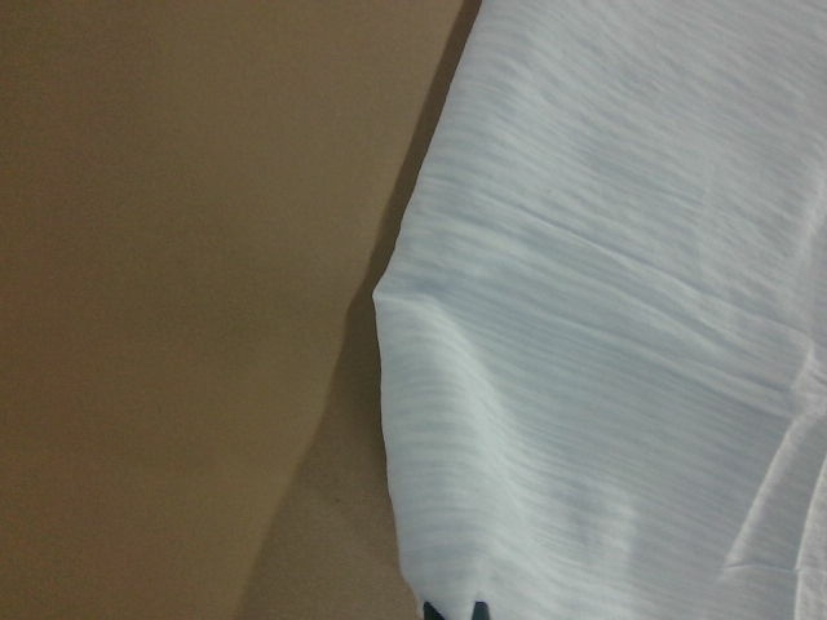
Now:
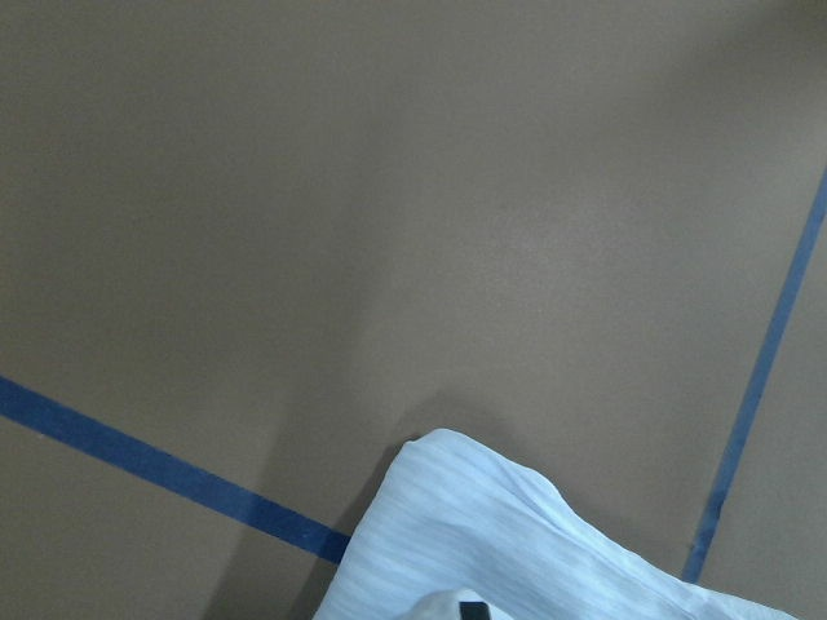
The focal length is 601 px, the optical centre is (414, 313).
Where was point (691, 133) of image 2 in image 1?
out of view
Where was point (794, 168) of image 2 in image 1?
out of view
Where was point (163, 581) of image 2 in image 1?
out of view
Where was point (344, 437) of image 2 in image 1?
out of view
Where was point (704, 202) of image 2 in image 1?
out of view
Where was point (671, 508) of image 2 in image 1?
out of view
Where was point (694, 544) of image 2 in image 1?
out of view
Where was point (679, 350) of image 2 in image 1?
out of view
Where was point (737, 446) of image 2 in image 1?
out of view
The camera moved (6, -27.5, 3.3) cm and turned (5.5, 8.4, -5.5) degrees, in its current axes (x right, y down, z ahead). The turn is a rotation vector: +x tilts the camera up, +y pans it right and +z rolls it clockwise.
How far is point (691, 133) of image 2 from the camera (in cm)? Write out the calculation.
In image 1: out of view, so can't triangulate
Estimated depth ≈ 27.5 cm
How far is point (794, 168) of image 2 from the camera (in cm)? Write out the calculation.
In image 1: out of view, so can't triangulate
Estimated depth ≈ 29.8 cm
